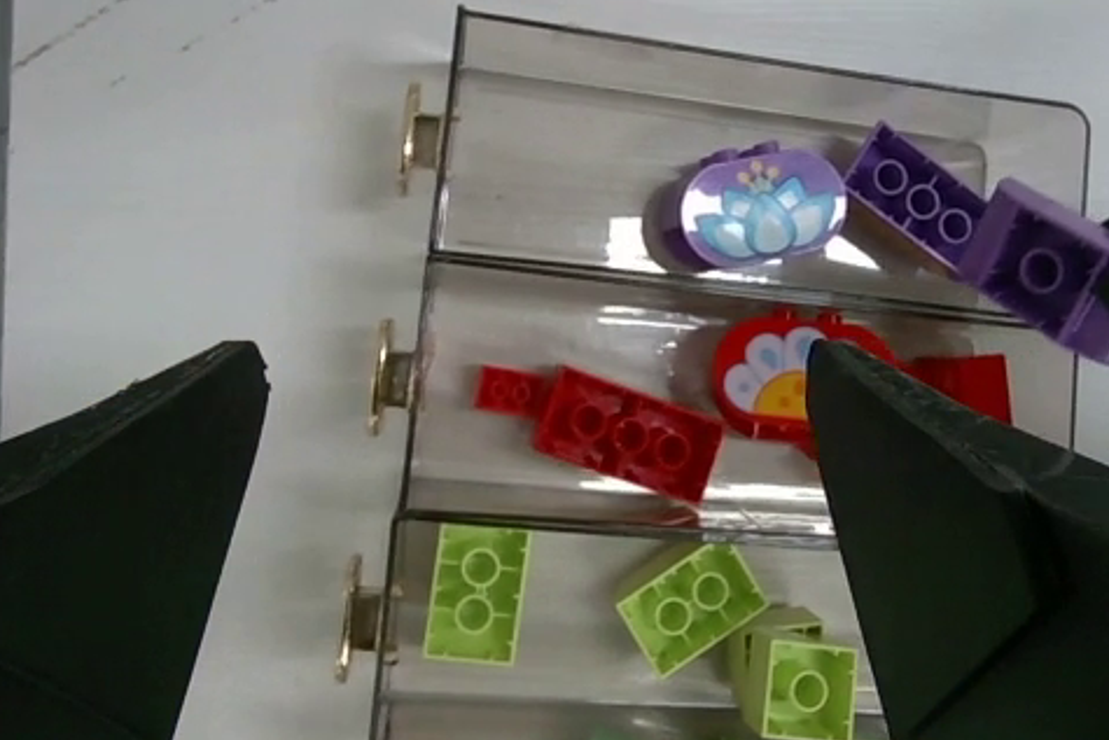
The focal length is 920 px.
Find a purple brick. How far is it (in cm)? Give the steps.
Position in the image: (1037, 257)
Edge pixels: (1040, 330), (1096, 225)
Size in pixels = sqrt((1096 - 1040)^2 + (330 - 225)^2) = 119 px
True size: about 3.4 cm
Distance from the camera = focal length * true size / size in pixels = 920 * 3.4 / 119 = 26.3 cm
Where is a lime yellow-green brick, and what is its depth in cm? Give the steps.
Position in the image: (689, 596)
Edge pixels: (634, 634), (743, 563)
Size in pixels = sqrt((743 - 634)^2 + (634 - 563)^2) = 130 px
True size: about 4.7 cm
Distance from the camera = focal length * true size / size in pixels = 920 * 4.7 / 130 = 33.3 cm
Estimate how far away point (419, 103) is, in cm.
34.3
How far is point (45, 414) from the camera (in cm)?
32.2
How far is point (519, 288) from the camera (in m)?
0.35
